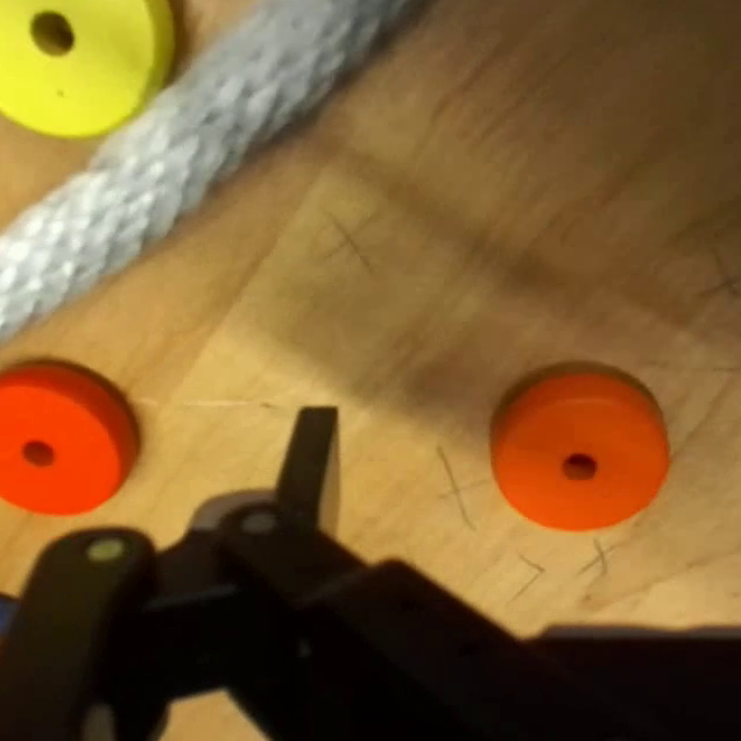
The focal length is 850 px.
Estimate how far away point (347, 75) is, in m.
0.152
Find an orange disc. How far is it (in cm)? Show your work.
Position in the image: (579, 447)
Opposite edges: (491, 457), (668, 438)
Span in the image = √((668 - 491)² + (457 - 438)²) = 178 px
Actual span ≈ 3.6 cm
Distance = focal length · actual span / span in the image = 850 · 3.6 / 178 = 17.2 cm
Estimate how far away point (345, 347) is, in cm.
18.0
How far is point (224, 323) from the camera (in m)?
0.179
